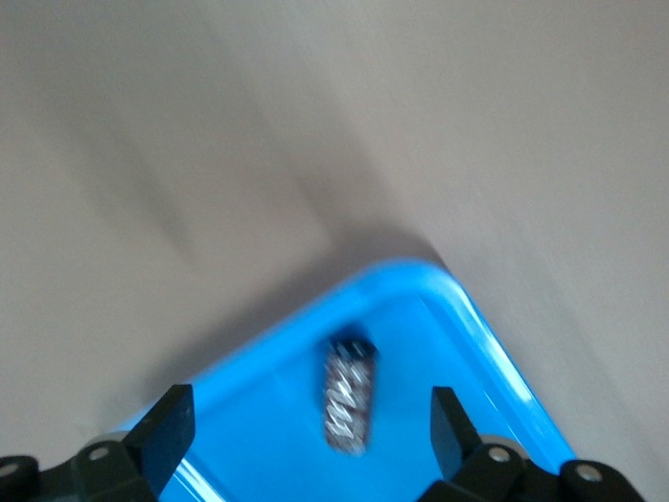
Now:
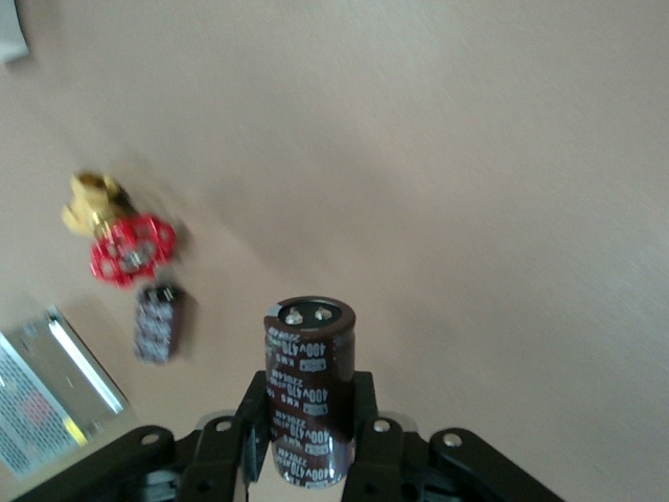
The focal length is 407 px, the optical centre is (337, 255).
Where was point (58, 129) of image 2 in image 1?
out of view
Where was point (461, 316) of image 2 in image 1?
out of view
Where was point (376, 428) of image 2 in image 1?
on the gripper
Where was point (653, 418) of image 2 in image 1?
[453, 20]
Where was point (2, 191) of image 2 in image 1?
out of view
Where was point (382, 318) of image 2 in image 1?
out of view
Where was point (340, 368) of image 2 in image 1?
moved
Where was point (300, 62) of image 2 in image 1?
out of view
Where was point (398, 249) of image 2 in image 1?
out of view
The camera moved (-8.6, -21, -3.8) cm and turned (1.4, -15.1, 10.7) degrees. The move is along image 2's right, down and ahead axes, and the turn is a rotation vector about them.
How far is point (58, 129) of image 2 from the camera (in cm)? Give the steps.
Same point in image 1: out of view, so can't triangulate
Depth by eye ≈ 26.8 cm
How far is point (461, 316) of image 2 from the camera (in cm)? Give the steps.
Same point in image 1: out of view, so can't triangulate
Depth by eye ≈ 22.9 cm
